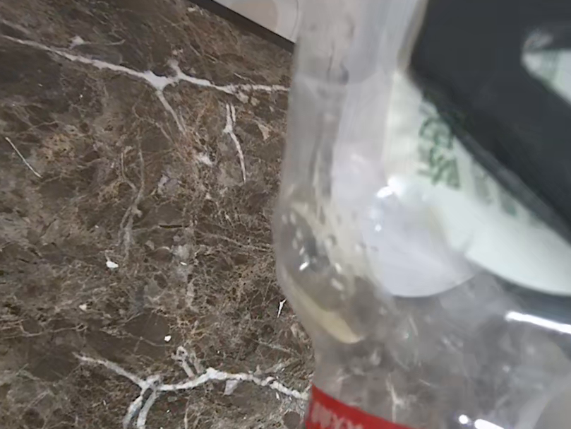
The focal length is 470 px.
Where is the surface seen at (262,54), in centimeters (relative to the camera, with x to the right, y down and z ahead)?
(-2.0, -14.9, 49.2)

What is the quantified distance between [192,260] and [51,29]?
17.6 cm

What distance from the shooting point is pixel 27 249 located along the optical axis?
0.29m

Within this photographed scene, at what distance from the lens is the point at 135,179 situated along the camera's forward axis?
0.35 meters

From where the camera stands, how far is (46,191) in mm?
308

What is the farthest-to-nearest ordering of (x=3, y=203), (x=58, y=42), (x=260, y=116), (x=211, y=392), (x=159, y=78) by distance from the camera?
1. (x=260, y=116)
2. (x=159, y=78)
3. (x=58, y=42)
4. (x=211, y=392)
5. (x=3, y=203)

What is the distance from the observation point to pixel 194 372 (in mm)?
321

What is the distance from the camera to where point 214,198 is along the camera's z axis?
0.39 meters

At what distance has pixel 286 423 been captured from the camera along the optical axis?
35.0 centimetres

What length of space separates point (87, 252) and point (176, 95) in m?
0.15

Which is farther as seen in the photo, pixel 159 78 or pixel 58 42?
pixel 159 78

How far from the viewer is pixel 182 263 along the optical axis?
0.35 metres

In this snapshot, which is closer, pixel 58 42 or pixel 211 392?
pixel 211 392

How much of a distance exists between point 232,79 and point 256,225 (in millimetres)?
134

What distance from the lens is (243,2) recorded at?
0.52 metres

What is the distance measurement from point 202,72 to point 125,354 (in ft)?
0.78

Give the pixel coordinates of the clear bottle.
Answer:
[394,336]

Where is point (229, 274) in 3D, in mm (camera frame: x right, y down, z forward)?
(-41, 44, 369)
